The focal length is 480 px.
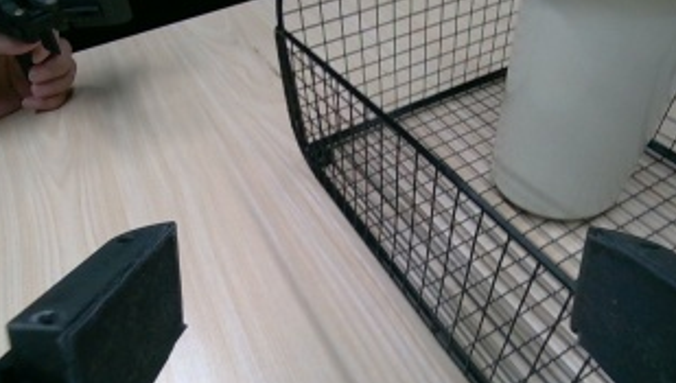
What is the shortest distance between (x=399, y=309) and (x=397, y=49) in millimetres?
281

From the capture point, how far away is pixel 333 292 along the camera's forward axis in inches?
10.33

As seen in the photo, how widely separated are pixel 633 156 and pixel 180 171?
0.285m

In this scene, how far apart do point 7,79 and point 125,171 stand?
0.535 ft

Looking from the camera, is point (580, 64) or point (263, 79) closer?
point (580, 64)

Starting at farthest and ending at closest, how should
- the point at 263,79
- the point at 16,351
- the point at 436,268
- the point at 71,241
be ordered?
the point at 263,79
the point at 71,241
the point at 436,268
the point at 16,351

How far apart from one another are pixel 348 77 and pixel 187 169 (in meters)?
0.165

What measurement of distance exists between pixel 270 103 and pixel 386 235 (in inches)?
6.89

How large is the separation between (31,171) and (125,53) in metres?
0.182

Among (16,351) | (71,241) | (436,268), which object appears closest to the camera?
(16,351)

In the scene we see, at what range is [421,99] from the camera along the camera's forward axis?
0.377 metres

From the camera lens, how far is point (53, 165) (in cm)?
36.4

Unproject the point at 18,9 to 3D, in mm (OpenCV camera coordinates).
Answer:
(-210, -120, 312)

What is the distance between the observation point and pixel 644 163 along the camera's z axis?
31.5cm

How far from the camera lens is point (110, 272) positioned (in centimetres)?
7.2

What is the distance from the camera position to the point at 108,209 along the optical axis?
32.5 centimetres

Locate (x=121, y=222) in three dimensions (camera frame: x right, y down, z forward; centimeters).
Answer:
(-14.5, 2.1, 31.4)

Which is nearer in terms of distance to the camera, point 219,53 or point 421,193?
point 421,193

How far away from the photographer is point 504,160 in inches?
10.97

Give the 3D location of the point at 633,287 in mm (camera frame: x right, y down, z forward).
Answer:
(49, 16, 79)

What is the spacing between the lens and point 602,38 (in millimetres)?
198

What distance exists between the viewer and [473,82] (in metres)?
0.392

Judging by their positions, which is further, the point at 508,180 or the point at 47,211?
the point at 47,211
